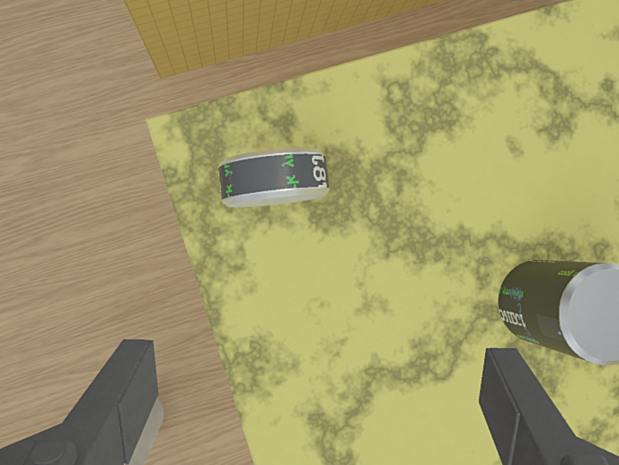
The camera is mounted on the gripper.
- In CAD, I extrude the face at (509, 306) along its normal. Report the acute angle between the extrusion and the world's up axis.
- 90°.
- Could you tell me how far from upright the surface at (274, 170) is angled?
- 88°.
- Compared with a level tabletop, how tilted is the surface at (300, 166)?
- 24°.
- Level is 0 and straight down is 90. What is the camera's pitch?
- 83°.
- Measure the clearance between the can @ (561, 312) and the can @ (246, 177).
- 17.9 cm.
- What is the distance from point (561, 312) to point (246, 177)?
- 24.6 cm.
